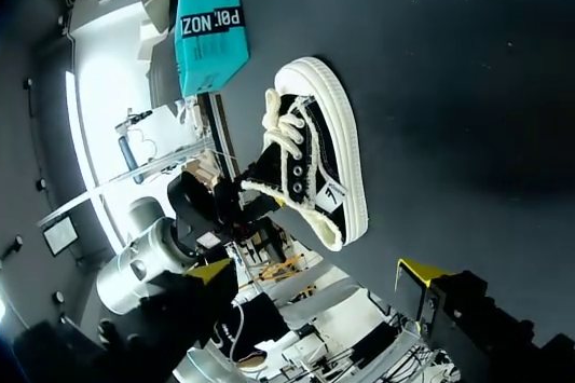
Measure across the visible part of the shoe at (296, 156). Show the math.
Real span ≈ 12.4 cm
Opposite edges: (256, 162), (359, 149)
Apparent span = √((359 - 256)² + (162 - 149)²) = 104 px
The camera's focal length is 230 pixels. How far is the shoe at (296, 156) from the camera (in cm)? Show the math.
Depth = focal length × real span / apparent span = 230 × 12.4 / 104 = 27.4 cm
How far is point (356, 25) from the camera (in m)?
0.202
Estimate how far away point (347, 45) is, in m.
0.226
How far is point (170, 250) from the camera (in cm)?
26.8
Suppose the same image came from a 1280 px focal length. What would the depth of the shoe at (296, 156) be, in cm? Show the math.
Depth = focal length × real span / apparent span = 1280 × 12.4 / 104 = 152.6 cm
